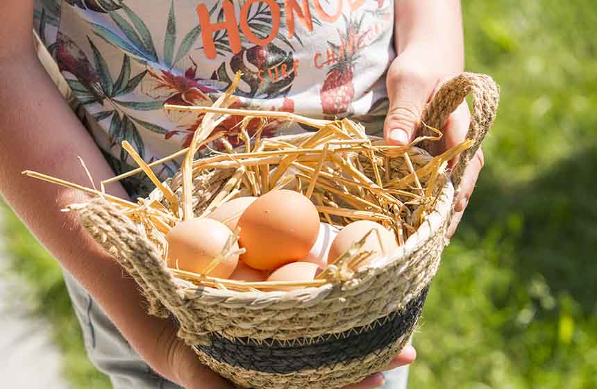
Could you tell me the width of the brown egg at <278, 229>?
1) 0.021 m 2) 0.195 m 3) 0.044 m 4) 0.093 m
3) 0.044 m
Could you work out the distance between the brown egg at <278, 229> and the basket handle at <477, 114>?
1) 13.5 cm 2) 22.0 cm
1) 13.5 cm
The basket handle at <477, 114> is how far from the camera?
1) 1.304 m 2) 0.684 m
2) 0.684 m
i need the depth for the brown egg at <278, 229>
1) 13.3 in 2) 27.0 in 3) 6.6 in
2) 27.0 in
